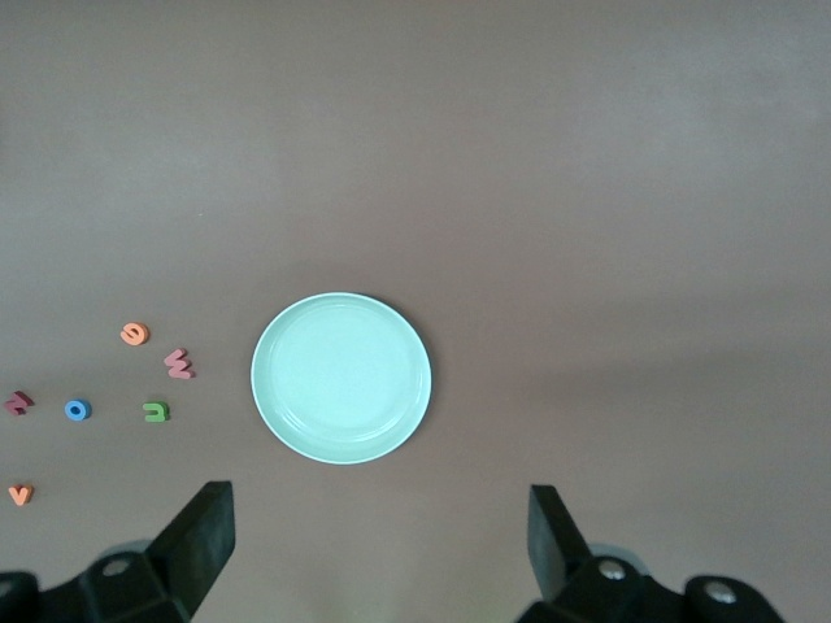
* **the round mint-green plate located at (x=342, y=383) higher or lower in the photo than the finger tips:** higher
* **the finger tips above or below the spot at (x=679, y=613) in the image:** above
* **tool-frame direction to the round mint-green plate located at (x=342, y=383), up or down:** down
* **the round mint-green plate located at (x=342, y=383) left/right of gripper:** left
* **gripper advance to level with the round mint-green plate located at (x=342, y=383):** 408 mm
